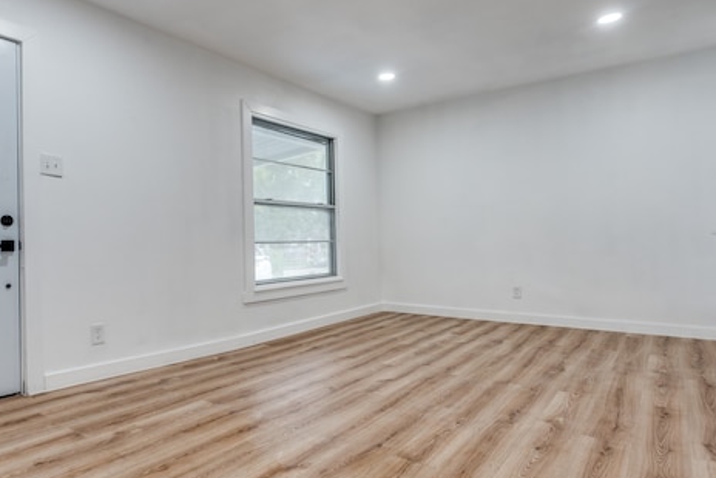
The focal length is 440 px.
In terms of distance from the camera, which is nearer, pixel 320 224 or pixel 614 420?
pixel 614 420

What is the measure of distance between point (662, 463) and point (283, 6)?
325cm

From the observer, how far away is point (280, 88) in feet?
14.3

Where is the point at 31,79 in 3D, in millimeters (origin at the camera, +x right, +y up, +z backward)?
(-1963, 959, -2506)

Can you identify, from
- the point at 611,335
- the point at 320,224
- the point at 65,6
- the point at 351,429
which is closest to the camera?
the point at 351,429

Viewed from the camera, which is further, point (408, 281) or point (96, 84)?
point (408, 281)

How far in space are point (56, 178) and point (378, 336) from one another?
2898mm

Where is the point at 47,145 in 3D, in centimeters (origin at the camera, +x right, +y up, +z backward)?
(-190, 57, -255)

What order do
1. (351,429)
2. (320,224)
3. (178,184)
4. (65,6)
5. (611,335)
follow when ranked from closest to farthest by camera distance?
(351,429) → (65,6) → (178,184) → (611,335) → (320,224)

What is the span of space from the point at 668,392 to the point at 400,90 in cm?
359

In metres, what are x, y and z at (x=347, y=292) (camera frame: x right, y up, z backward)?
(-0.14, -0.63, -5.22)

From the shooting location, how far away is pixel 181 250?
10.8 ft

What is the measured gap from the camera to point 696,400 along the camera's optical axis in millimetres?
2546

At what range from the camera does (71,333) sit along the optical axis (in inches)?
103

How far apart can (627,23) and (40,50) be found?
411 centimetres

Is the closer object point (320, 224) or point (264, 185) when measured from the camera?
point (264, 185)

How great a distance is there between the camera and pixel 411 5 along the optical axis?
10.2 feet

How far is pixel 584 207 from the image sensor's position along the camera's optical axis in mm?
4585

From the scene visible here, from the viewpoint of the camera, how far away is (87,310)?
8.83 feet

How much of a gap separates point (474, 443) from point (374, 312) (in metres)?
3.65

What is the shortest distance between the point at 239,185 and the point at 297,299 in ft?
4.34

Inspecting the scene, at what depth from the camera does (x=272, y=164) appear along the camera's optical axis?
172 inches

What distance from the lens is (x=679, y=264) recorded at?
418 centimetres
